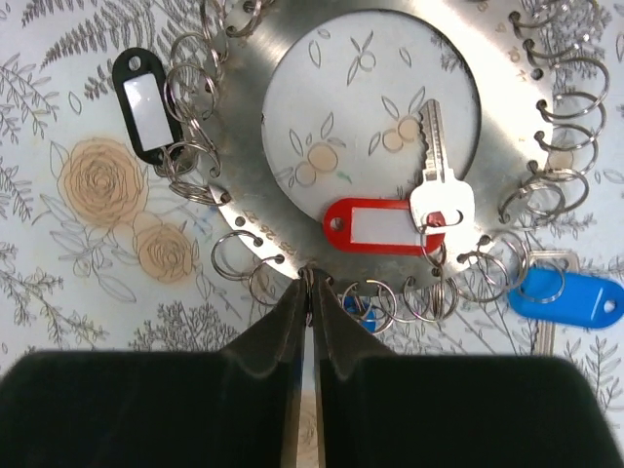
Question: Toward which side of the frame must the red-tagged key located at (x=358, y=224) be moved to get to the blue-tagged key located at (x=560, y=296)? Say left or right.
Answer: Right

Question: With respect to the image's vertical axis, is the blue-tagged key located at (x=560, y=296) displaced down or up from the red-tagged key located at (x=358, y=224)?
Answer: Down

